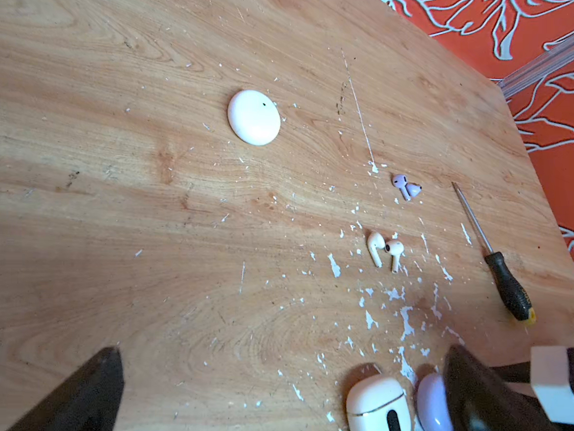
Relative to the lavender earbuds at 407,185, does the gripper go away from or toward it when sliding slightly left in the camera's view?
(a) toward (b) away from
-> b
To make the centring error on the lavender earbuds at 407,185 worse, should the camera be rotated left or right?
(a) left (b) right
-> a
